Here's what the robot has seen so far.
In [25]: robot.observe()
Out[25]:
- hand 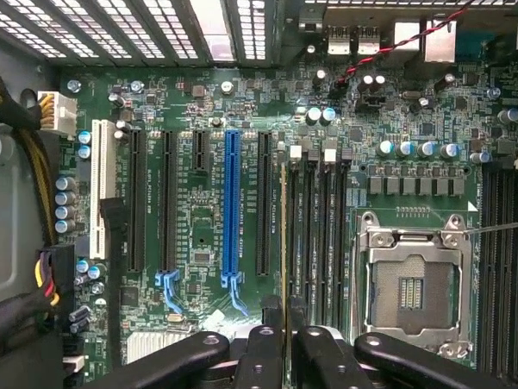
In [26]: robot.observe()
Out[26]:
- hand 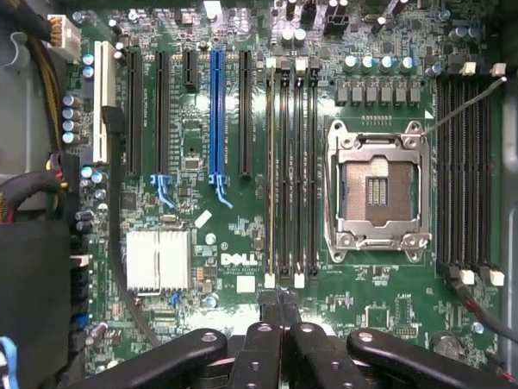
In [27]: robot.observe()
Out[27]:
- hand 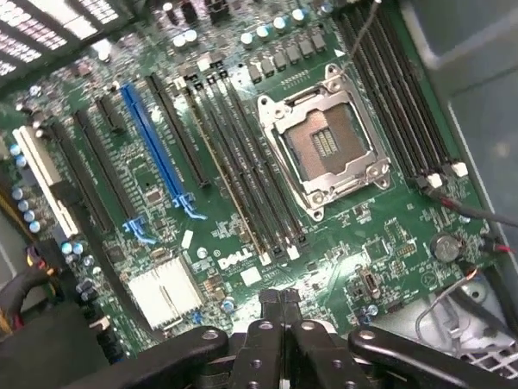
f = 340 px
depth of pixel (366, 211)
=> 26.2 cm
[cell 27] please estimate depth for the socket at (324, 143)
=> 25.7 cm
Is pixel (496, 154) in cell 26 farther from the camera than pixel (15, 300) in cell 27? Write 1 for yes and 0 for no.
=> 1
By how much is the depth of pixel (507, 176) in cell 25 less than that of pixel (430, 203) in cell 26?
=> 3.5 cm
